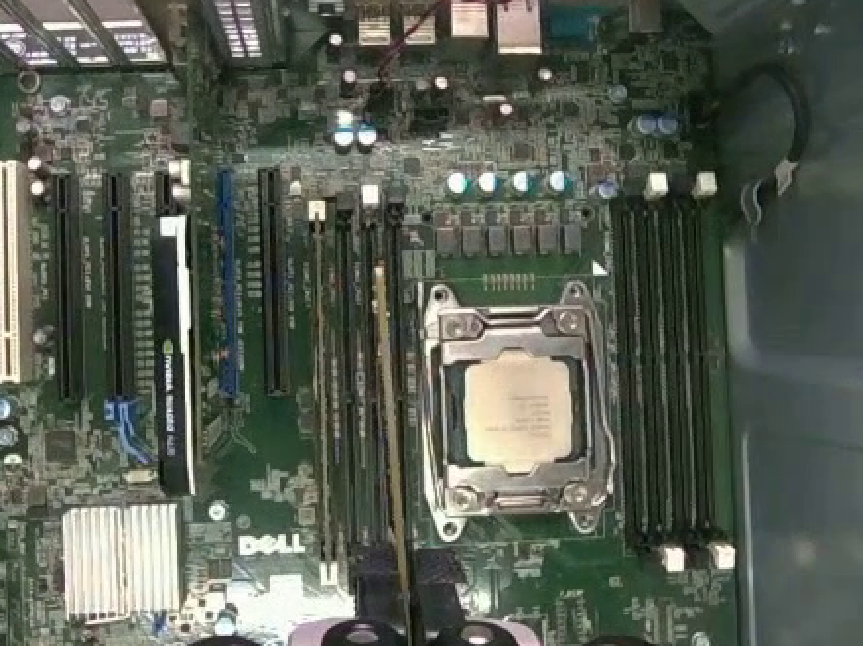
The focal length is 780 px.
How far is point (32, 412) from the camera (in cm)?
30.9
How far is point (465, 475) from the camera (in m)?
0.310
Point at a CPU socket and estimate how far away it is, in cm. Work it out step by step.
Location: (513, 412)
Endpoints: (508, 307), (522, 513)
Size in the image = sqrt((522 - 508)**2 + (513 - 307)**2) = 206 px
Physical size ~ 8.3 cm
Depth = focal length * physical size / size in the image = 780 * 8.3 / 206 = 31.4 cm
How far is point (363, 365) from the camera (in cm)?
31.5
